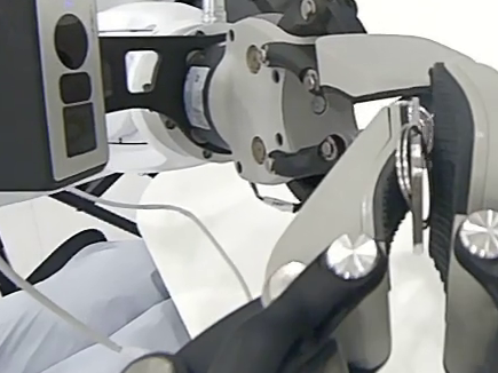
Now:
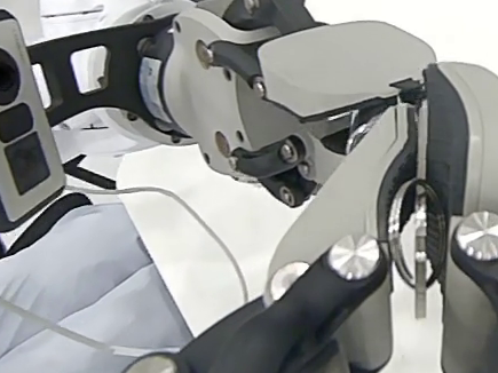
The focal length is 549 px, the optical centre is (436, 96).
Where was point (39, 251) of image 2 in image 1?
[54, 284]
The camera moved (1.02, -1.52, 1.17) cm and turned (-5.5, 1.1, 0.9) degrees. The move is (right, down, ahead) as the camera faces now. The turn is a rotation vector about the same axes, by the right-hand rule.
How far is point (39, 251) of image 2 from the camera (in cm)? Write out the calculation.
In image 1: (54, 284)
Lens distortion: too large to triangulate
Estimated depth ≈ 75.3 cm
